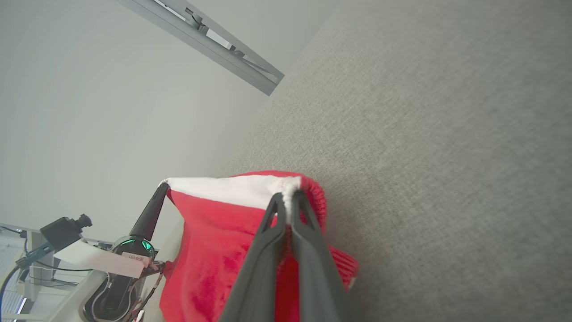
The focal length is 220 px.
more distant: the spot at (483, 267) or the spot at (278, 135):
the spot at (278, 135)
deeper object, the spot at (504, 154) vs the spot at (381, 24):
the spot at (381, 24)
estimated depth of the spot at (90, 233):
837 millimeters
depth offset the spot at (344, 210) relative to the spot at (466, 274):
58 millimeters
the spot at (90, 233) to the spot at (278, 135) dist:
991 millimeters
